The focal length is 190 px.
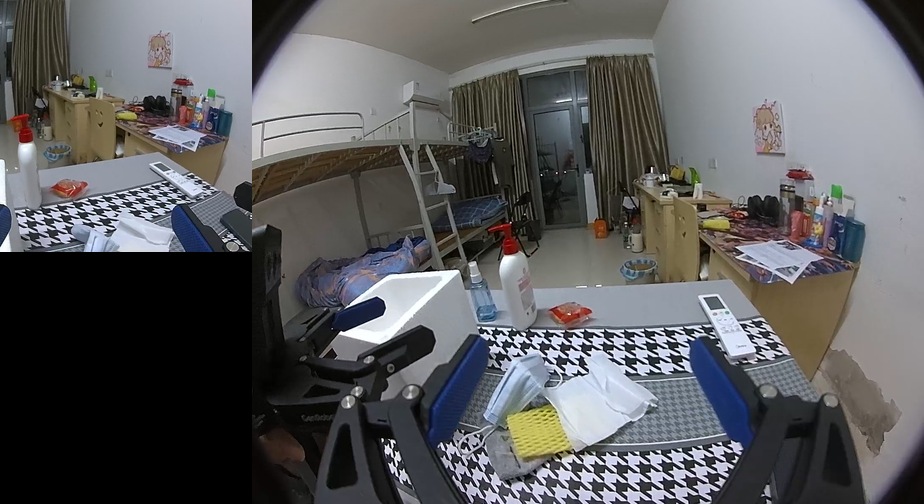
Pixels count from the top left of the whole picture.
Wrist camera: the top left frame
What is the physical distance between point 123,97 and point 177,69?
2.687 feet

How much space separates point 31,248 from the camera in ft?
0.822

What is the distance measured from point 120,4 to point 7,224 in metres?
2.375

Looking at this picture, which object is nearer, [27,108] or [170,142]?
[170,142]

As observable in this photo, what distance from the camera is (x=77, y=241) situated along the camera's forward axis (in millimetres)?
289

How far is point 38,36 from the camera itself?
318.2 centimetres

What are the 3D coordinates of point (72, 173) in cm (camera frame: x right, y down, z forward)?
(-14.6, 13.1, 51.4)

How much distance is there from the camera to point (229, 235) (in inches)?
12.93

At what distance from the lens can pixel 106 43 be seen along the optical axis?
2.328 m

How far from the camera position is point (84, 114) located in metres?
1.833

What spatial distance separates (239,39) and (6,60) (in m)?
3.748

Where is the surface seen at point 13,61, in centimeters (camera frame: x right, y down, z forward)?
(-202.2, -127.2, 304.7)

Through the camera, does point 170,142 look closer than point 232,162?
Yes

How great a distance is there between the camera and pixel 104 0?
2225 mm

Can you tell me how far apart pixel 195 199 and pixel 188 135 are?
22.62 inches

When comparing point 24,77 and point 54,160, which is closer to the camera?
point 54,160

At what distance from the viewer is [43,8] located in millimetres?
3060
